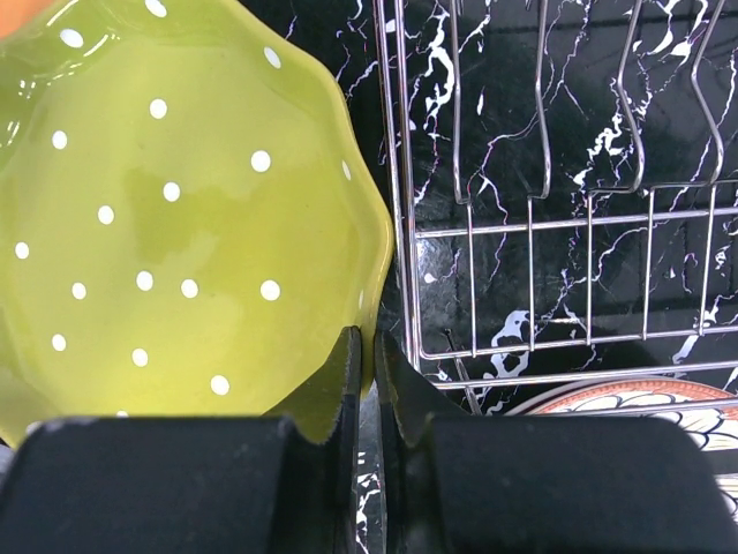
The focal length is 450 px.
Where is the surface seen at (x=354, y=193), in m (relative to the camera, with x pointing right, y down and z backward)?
(-0.006, -0.029, -0.146)

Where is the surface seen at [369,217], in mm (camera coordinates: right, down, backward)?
(-1, -20, -142)

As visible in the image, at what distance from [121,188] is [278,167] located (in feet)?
0.237

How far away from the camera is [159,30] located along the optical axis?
170 mm

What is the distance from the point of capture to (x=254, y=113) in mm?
164

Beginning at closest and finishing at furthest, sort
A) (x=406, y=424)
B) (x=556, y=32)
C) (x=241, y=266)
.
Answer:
(x=406, y=424)
(x=241, y=266)
(x=556, y=32)

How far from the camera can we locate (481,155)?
23.9cm

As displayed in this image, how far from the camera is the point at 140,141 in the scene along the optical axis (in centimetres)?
17.9

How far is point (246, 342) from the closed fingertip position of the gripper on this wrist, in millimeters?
51

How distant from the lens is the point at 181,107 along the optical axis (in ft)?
0.568

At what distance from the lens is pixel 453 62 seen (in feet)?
0.756

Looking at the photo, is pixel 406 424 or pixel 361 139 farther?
pixel 361 139

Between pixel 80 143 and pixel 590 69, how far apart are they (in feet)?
0.805

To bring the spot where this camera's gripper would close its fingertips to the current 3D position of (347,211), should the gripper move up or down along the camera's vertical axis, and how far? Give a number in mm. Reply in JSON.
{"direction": "up", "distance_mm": 43}

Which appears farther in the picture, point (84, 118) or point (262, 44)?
point (84, 118)

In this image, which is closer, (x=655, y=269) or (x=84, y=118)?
(x=84, y=118)

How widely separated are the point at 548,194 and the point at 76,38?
0.226 m

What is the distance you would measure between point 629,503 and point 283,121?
156 millimetres

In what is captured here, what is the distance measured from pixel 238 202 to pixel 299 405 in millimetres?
106

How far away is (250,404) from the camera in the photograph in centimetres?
17.2

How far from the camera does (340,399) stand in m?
0.088

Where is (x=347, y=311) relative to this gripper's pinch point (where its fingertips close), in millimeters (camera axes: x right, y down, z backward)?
(-7, -10, -4)

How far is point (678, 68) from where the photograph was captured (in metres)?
0.234

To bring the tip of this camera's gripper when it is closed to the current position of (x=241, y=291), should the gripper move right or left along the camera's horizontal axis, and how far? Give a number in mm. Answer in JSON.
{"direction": "left", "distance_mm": 48}

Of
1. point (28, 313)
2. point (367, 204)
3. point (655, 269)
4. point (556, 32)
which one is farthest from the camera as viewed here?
point (655, 269)

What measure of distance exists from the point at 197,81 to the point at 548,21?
176mm

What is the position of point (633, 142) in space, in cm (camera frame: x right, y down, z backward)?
(13.9, -7.5, -24.0)
